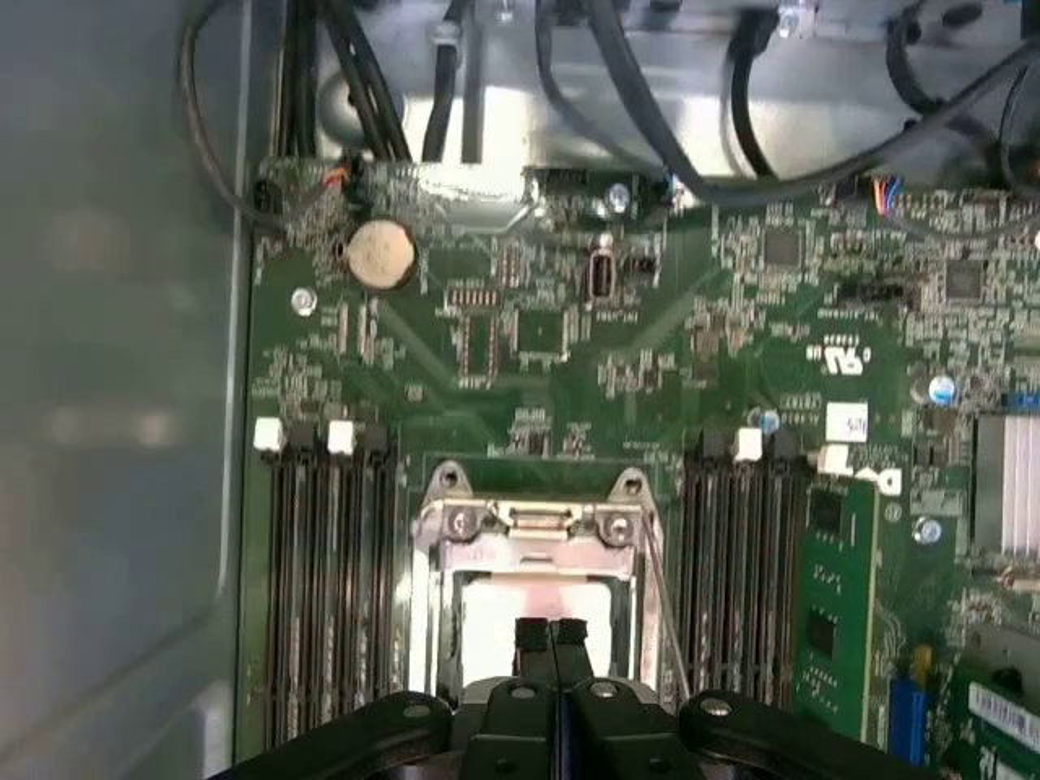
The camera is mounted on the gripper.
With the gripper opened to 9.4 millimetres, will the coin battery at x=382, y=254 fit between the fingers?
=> No.
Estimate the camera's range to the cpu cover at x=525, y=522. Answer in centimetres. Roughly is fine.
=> The cpu cover at x=525, y=522 sits about 19 centimetres away.
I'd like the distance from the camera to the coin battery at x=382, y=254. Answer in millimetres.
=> 190 millimetres, roughly.
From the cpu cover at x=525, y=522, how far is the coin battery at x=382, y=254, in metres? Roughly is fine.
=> About 0.09 metres.
